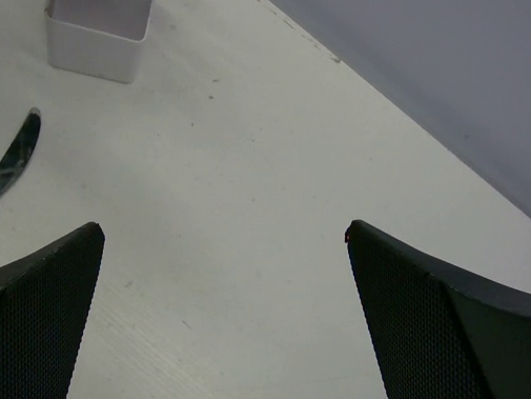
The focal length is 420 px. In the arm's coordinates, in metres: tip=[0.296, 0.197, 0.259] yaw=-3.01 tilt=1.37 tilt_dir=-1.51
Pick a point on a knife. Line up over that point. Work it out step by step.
Knife: at (14, 162)
Spot straight below the gripper: (135, 317)
Gap right in the image ≈ -0.126 m
Gap up in the image ≈ 0.129 m
Image right, in the arm's axes = (cos(yaw), sin(yaw)) = (cos(-3.01), sin(-3.01)) = (-0.991, -0.131)
Image up, in the arm's axes = (-sin(yaw), cos(yaw)) = (0.131, -0.991)
Move = gap right · image right + gap up · image up = -0.126 · (-0.991, -0.131) + 0.129 · (0.131, -0.991) = (0.142, -0.111) m
Target = tip + move = (0.296, 0.197) + (0.142, -0.111) = (0.438, 0.086) m
Distance to move = √(0.142² + (-0.111)²) = 0.180 m
Lined up before moving (within 0.02 m)? 0.180 ≥ 0.02, so no
